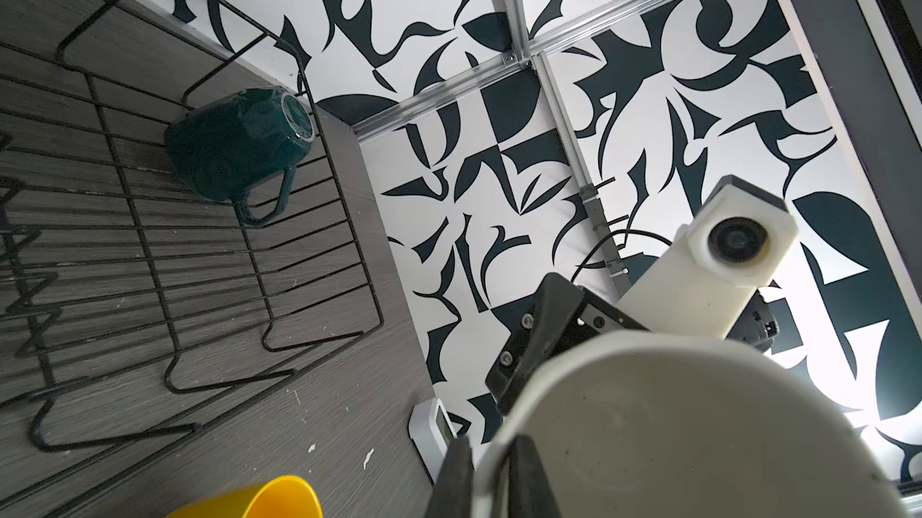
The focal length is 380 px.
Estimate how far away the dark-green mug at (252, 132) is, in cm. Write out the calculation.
Actual size ≈ 12.9 cm
Edges: (206, 197), (284, 88)
Size in pixels = √((284 - 206)² + (197 - 88)²) = 134 px
Depth = focal length × actual size / size in pixels = 380 × 12.9 / 134 = 36.6 cm
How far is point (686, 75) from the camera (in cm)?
80.3
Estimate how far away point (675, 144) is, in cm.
80.1
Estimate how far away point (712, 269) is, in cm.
17.3
